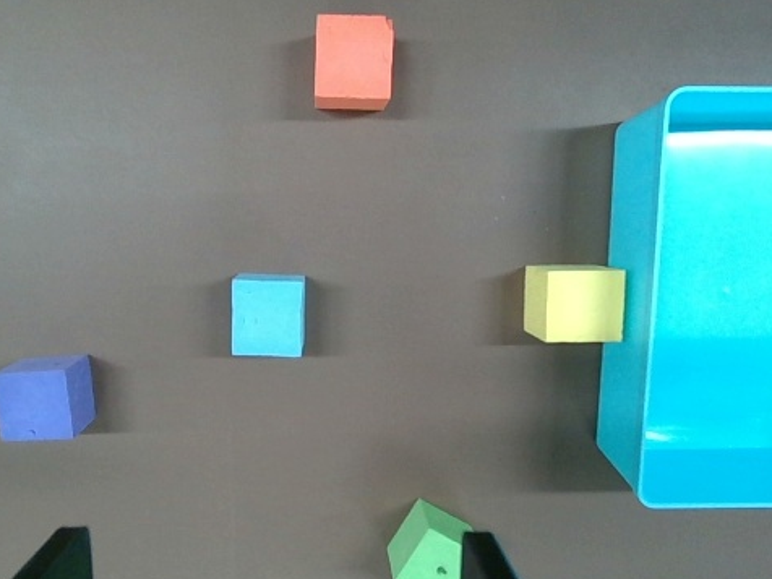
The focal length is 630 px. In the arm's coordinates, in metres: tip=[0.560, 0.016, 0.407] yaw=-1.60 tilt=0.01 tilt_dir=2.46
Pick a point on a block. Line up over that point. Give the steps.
Block: at (354, 42)
Where the gripper would land: (311, 325)
Offset right in the picture ≈ 0.036 m
Offset up in the picture ≈ 0.227 m
Picture right, in the arm's axes = (cos(yaw), sin(yaw)) = (cos(-1.60), sin(-1.60)) = (-0.029, -1.000)
Picture up, in the arm's axes = (-sin(yaw), cos(yaw)) = (1.000, -0.029)
Move = offset right * picture right + offset up * picture up = 0.036 * (-0.029, -1.000) + 0.227 * (1.000, -0.029) = (0.226, -0.043) m
New position = tip + move = (0.560, 0.016) + (0.226, -0.043) = (0.786, -0.027) m
Distance to move = sqrt(0.226^2 + (-0.043)^2) = 0.230 m
Lined up to begin with (within 0.02 m)? 0.230 >= 0.02, so no
